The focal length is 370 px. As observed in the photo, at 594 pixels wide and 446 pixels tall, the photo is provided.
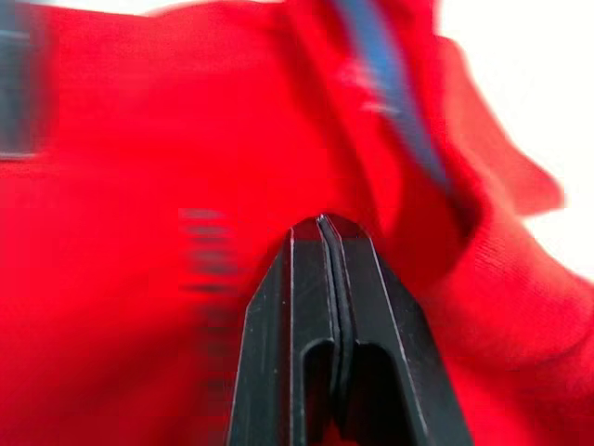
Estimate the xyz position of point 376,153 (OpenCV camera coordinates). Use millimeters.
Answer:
(21, -18, 96)

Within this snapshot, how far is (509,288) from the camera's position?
0.226 ft

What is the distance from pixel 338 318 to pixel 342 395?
0.013 metres

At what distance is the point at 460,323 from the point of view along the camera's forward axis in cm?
6.7

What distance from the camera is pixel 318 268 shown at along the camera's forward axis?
0.069 meters

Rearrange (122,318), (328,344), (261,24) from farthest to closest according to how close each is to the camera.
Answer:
(261,24), (122,318), (328,344)

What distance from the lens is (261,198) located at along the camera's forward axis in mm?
98

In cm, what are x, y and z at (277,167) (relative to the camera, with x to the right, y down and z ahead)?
(-0.5, -1.5, 9.9)

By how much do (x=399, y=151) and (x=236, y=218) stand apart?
0.047 m

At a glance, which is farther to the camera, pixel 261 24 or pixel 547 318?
pixel 261 24

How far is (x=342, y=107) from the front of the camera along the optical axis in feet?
0.333

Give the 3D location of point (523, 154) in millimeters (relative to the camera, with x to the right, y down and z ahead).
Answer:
(75, -22, 119)

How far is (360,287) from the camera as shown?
0.215ft

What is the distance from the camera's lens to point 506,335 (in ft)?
0.227

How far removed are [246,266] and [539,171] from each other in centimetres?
10.2

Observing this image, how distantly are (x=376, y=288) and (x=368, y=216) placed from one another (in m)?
0.032

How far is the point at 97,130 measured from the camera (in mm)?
100

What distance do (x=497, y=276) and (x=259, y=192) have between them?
59 millimetres

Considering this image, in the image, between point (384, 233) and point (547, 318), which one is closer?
point (547, 318)

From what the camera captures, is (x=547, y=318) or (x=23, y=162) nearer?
(x=547, y=318)

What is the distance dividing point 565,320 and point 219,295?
0.071m

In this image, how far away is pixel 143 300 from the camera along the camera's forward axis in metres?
0.085

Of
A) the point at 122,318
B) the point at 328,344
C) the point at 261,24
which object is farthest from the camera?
the point at 261,24
